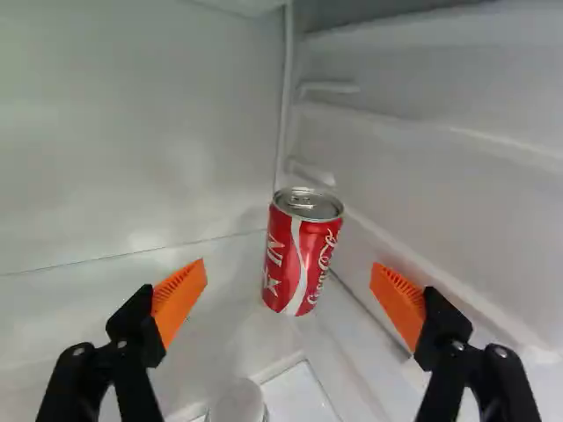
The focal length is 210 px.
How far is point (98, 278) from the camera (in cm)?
22.7
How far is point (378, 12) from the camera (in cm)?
14.6
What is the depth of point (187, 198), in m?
0.237
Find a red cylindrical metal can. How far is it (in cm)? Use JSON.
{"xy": [302, 257], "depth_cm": 14.9}
